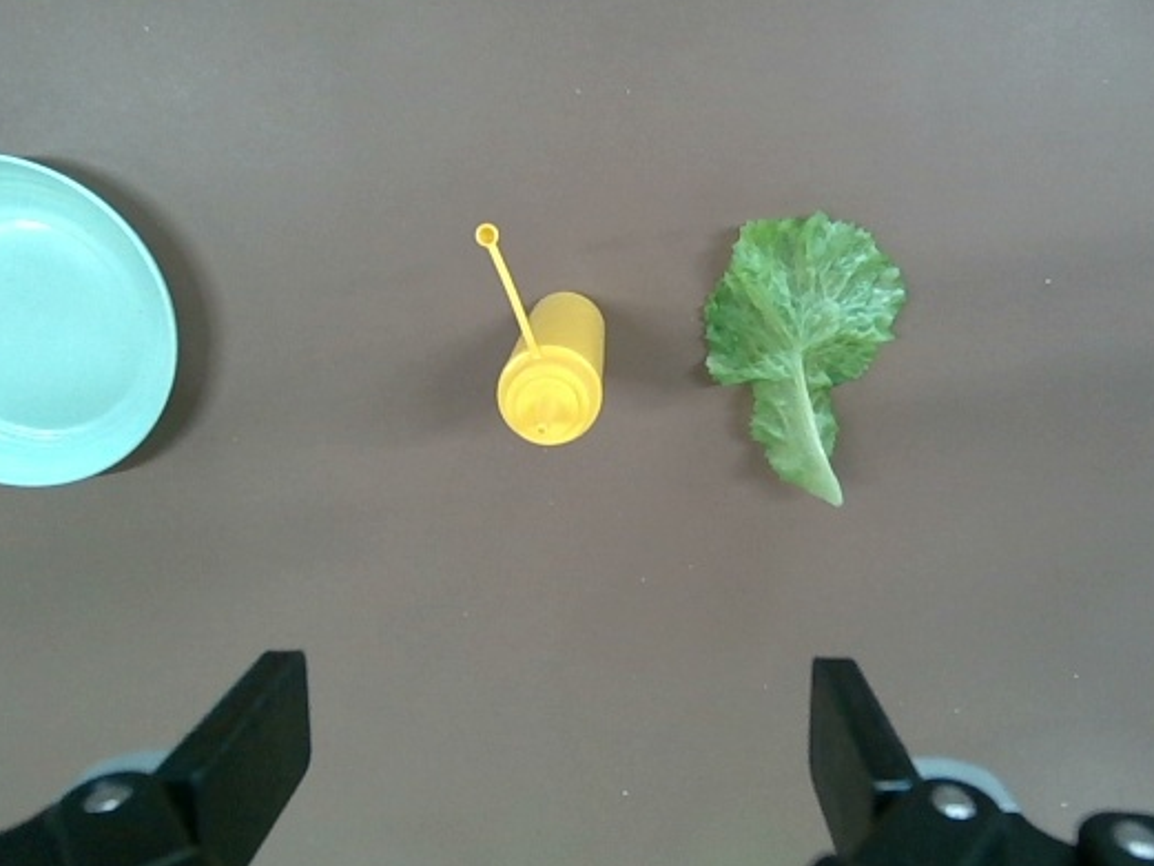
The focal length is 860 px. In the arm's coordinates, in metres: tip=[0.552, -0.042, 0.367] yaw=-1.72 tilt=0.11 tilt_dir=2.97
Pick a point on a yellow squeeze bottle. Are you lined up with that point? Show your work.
Yellow squeeze bottle: pixel (552, 377)
Where the gripper would land: (594, 386)
Gap right in the picture ≈ -0.018 m
Gap up in the picture ≈ 0.006 m
Picture right, in the arm's axes = (cos(yaw), sin(yaw)) = (cos(-1.72), sin(-1.72)) = (-0.149, -0.989)
Picture up, in the arm's axes = (-sin(yaw), cos(yaw)) = (0.989, -0.149)
Move = gap right * picture right + gap up * picture up = -0.018 * (-0.149, -0.989) + 0.006 * (0.989, -0.149) = (0.009, 0.017) m
Target = tip + move = (0.552, -0.042) + (0.009, 0.017) = (0.561, -0.025) m
Distance to move = sqrt(0.009^2 + 0.017^2) = 0.019 m
Lined up (within 0.02 m)? 0.019 < 0.02, so yes
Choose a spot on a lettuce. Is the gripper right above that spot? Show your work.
Lettuce: pixel (807, 300)
Where the gripper would land: (594, 386)
Gap right in the picture ≈ 0.122 m
Gap up in the picture ≈ 0.018 m
Picture right, in the arm's axes = (cos(yaw), sin(yaw)) = (cos(-1.72), sin(-1.72)) = (-0.149, -0.989)
Picture up, in the arm's axes = (-sin(yaw), cos(yaw)) = (0.989, -0.149)
Move = gap right * picture right + gap up * picture up = 0.122 * (-0.149, -0.989) + 0.018 * (0.989, -0.149) = (0.000, -0.123) m
Target = tip + move = (0.552, -0.042) + (0.000, -0.123) = (0.552, -0.165) m
Distance to move = sqrt(0.000^2 + (-0.123)^2) = 0.123 m
Lined up (within 0.02 m)? 0.123 >= 0.02, so no
